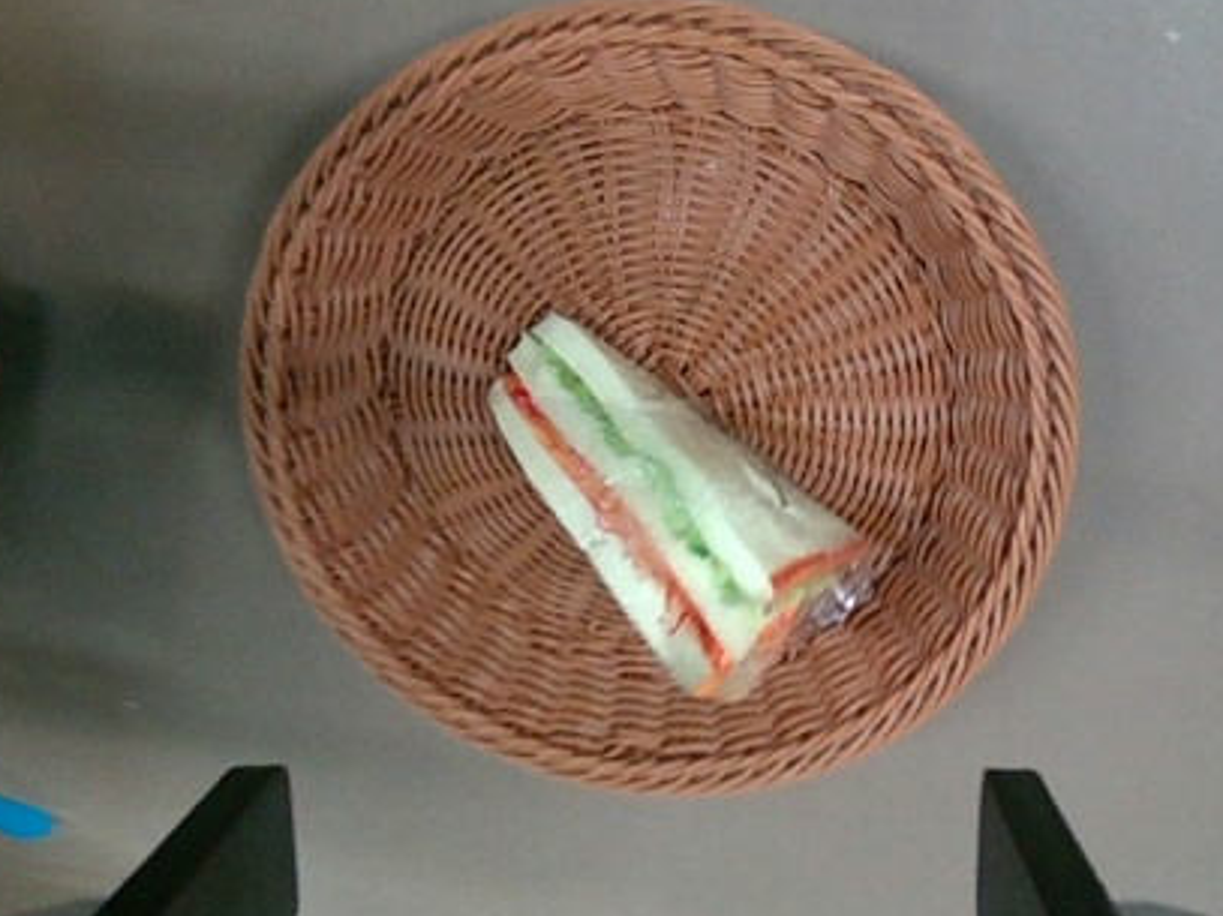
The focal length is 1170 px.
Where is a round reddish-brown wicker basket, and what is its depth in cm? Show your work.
Location: (936, 277)
Endpoints: (241, 394), (1077, 394)
Size in the image = 1077 - 241 = 836 px
Real size: about 29.3 cm
Distance from the camera = focal length * real size / size in the image = 1170 * 29.3 / 836 = 41.0 cm
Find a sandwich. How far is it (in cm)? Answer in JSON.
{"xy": [665, 503], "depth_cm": 37.3}
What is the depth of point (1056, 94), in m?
0.41
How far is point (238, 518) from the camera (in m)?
0.49
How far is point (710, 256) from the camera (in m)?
0.43
